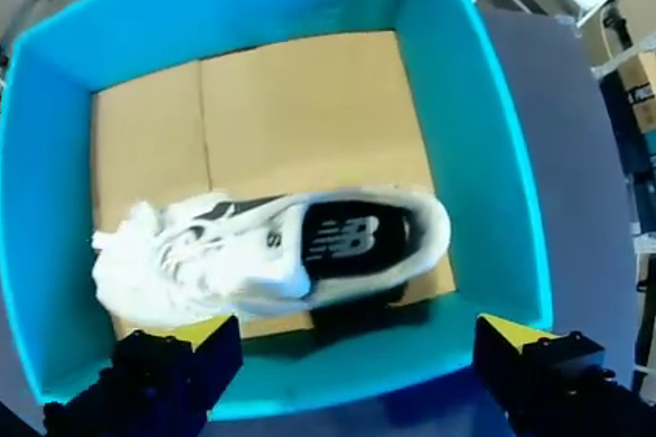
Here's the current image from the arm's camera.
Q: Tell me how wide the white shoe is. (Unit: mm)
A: 68 millimeters
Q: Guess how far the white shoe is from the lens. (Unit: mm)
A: About 171 millimeters from the camera.
